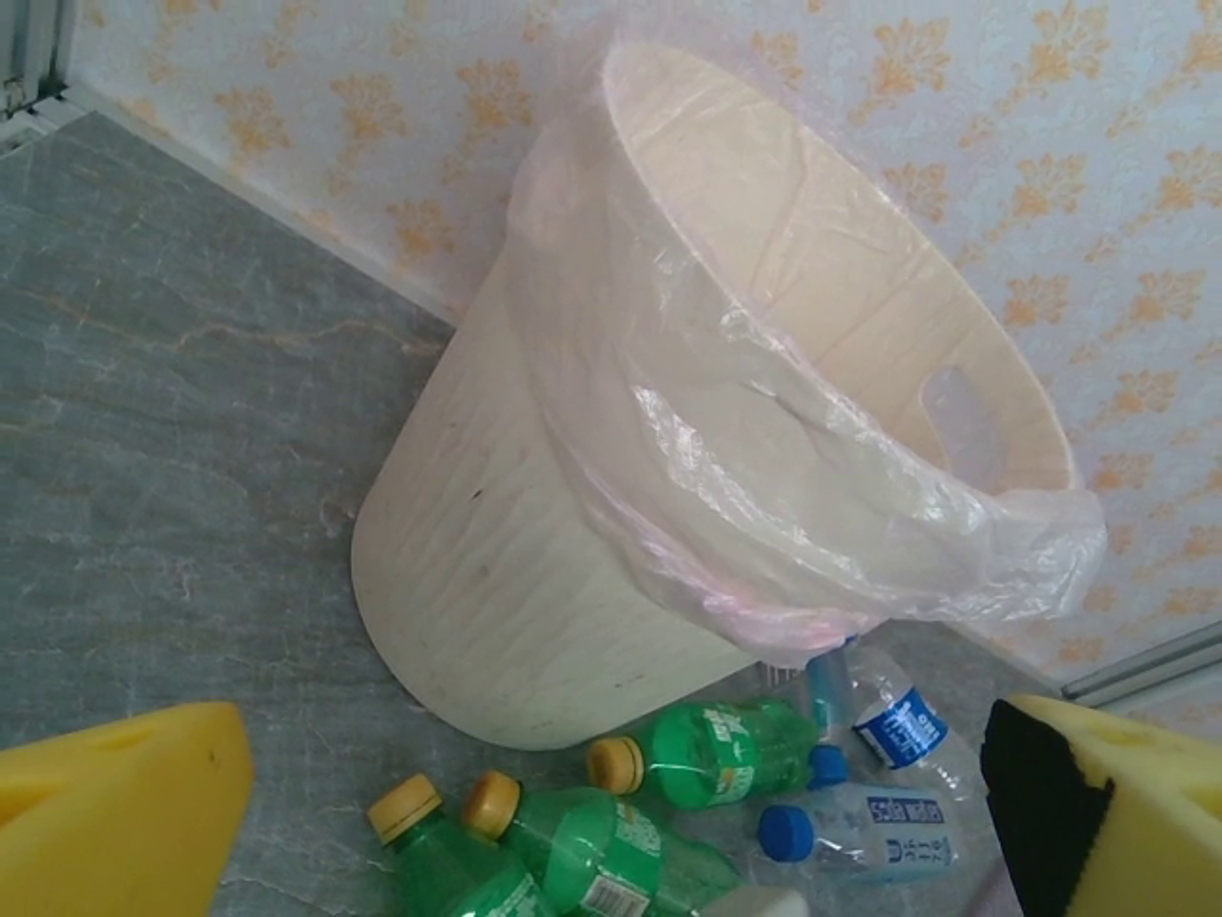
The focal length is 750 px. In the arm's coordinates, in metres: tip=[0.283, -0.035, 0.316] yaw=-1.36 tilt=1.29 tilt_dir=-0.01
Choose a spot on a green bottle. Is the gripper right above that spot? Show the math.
Green bottle: at (701, 755)
Where the gripper would land: below the picture
Offset right in the picture: about 0.242 m
Offset up in the picture: about 0.140 m
Picture right, in the arm's axes = (cos(yaw), sin(yaw)) = (cos(-1.36), sin(-1.36)) = (0.209, -0.978)
Picture up, in the arm's axes = (-sin(yaw), cos(yaw)) = (0.978, 0.209)
Move = offset right * picture right + offset up * picture up = 0.242 * (0.209, -0.978) + 0.140 * (0.978, 0.209) = (0.187, -0.207) m
New position = tip + move = (0.283, -0.035) + (0.187, -0.207) = (0.470, -0.242) m
Length of the move = sqrt(0.187^2 + (-0.207)^2) = 0.279 m
Lined up (within 0.02 m)? 0.279 >= 0.02, so no
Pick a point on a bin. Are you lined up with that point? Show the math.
Bin: at (722, 428)
Where the gripper would land: below the picture
Offset right in the picture: about 0.067 m
Offset up in the picture: about 0.126 m
Picture right, in the arm's axes = (cos(yaw), sin(yaw)) = (cos(-1.36), sin(-1.36)) = (0.209, -0.978)
Picture up, in the arm's axes = (-sin(yaw), cos(yaw)) = (0.978, 0.209)
Move = offset right * picture right + offset up * picture up = 0.067 * (0.209, -0.978) + 0.126 * (0.978, 0.209) = (0.137, -0.039) m
New position = tip + move = (0.283, -0.035) + (0.137, -0.039) = (0.420, -0.074) m
Length of the move = sqrt(0.137^2 + (-0.039)^2) = 0.142 m
Lined up (within 0.02 m)? 0.142 >= 0.02, so no
